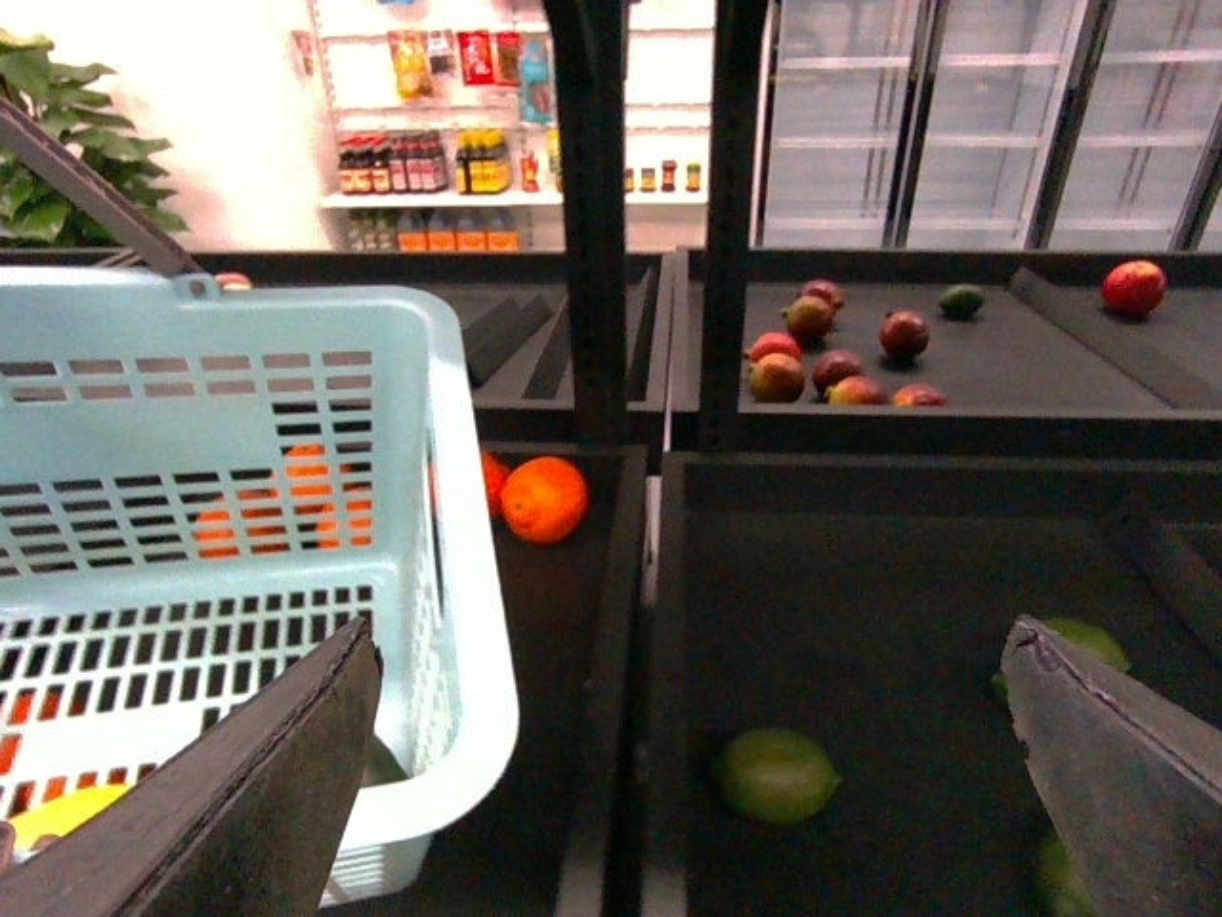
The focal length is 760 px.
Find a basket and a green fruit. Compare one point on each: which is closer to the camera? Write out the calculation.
Basket: at (451, 575), depth ≈ 26.9 cm
Green fruit: at (778, 776), depth ≈ 51.5 cm
Depths: 26.9 < 51.5
Answer: basket
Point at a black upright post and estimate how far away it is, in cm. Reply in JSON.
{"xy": [594, 232], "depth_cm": 63.8}
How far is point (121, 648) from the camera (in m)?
0.437
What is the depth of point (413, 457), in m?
0.445
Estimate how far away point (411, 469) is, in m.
0.451
